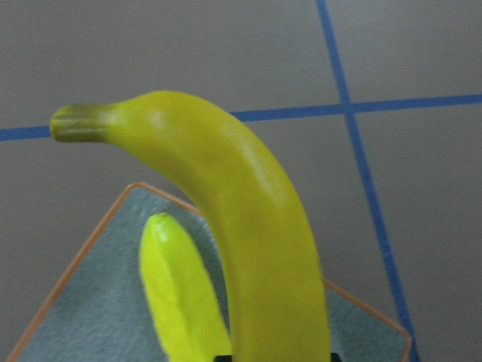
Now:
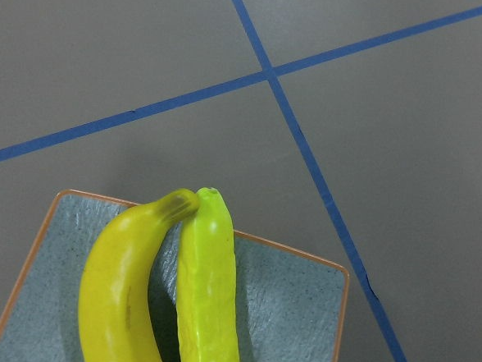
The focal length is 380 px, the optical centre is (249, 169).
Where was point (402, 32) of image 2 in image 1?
out of view
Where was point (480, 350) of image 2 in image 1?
out of view
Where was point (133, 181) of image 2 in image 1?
hidden
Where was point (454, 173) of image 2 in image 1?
out of view
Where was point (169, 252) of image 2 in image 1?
hidden
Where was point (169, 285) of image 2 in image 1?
hidden
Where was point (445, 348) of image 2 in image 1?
out of view
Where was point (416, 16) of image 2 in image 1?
out of view
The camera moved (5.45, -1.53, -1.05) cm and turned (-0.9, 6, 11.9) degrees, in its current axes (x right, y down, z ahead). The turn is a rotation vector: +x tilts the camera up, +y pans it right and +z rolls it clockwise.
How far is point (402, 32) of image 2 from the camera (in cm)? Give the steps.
In image 1: out of view, so can't triangulate
Estimated depth ~ 41.2 cm
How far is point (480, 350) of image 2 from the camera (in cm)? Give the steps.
In image 1: out of view, so can't triangulate
Estimated depth ~ 33.5 cm
